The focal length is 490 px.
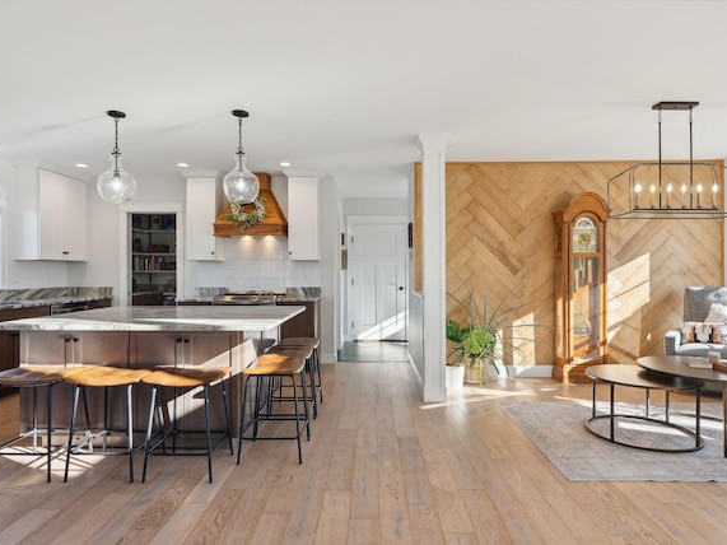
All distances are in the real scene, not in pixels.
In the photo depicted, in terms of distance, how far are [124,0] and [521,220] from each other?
4.35 meters

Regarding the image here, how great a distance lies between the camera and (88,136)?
177 inches

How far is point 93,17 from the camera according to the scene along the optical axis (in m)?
2.44

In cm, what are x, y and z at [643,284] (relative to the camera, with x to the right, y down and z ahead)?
(311, 14, 543)

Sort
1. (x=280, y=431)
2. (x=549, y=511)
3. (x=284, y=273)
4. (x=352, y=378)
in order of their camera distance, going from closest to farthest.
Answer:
(x=549, y=511) → (x=280, y=431) → (x=352, y=378) → (x=284, y=273)

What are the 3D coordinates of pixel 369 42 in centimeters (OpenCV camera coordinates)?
(4, -126, 270)

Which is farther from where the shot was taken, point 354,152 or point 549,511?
point 354,152

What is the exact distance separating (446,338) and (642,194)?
2768 millimetres

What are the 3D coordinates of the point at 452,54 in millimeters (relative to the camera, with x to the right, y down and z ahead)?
(518, -1268, 2849)

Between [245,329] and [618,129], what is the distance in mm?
3588

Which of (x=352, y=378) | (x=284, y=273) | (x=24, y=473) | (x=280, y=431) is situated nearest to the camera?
(x=24, y=473)

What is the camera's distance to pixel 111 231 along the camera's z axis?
6.46m

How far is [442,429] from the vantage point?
12.0ft

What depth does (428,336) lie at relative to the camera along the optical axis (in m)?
4.51

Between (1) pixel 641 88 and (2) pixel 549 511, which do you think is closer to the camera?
(2) pixel 549 511

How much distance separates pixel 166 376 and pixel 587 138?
13.3 feet

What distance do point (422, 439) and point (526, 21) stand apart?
8.72ft

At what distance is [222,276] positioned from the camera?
6.43 meters

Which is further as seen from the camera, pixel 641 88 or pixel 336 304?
pixel 336 304

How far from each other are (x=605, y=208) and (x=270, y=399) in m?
3.90

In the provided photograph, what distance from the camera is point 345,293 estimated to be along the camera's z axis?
26.6ft

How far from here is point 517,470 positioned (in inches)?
114

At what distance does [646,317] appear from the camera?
543cm
